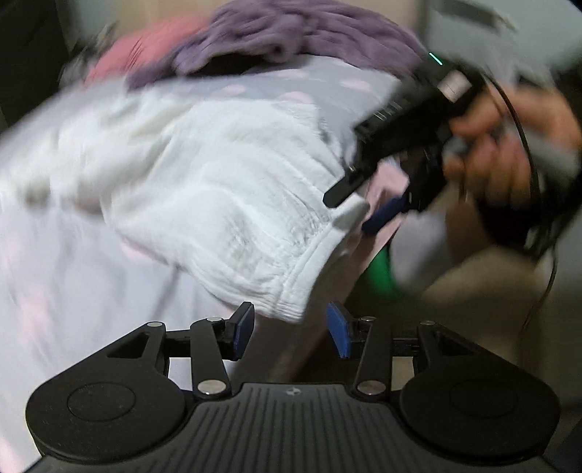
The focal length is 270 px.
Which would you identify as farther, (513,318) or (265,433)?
(513,318)

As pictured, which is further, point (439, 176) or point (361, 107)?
point (361, 107)

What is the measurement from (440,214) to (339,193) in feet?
0.79

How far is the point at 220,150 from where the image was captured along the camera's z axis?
0.29 metres

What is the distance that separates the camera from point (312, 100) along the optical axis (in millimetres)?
437

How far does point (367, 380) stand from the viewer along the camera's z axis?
0.06m

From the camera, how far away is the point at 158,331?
0.09 meters

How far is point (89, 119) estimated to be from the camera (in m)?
0.40

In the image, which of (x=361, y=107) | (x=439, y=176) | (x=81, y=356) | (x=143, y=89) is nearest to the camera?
(x=81, y=356)

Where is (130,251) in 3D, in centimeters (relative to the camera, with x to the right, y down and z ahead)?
(-15.3, 1.3, 22.9)

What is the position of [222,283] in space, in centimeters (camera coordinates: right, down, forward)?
(-5.2, 3.5, 20.1)

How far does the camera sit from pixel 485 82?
0.488ft

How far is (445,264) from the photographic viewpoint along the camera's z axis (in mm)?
374

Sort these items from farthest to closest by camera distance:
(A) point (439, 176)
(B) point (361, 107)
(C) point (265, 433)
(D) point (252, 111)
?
(B) point (361, 107)
(D) point (252, 111)
(A) point (439, 176)
(C) point (265, 433)

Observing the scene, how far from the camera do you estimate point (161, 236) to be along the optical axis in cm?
22.4

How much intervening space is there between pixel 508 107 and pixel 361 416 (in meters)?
0.22

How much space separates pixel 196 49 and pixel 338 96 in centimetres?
41.3

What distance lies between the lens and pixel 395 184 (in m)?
0.41

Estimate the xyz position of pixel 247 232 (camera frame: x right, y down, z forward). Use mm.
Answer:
(-36, -3, 223)

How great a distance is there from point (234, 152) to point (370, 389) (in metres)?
0.27

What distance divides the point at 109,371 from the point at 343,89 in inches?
22.10

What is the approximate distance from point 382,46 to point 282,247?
0.69 meters
